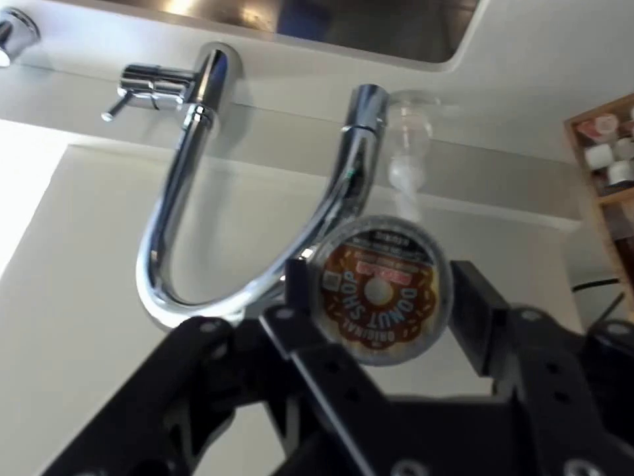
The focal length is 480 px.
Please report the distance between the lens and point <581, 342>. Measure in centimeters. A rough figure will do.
13 centimeters.
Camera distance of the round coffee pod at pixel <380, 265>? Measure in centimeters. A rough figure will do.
16 centimeters.
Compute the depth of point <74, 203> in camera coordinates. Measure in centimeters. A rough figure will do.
55 centimeters.
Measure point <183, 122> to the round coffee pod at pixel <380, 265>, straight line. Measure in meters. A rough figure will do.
0.44 meters.
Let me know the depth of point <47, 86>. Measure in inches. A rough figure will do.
24 inches.
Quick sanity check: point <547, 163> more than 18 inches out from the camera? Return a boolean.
True
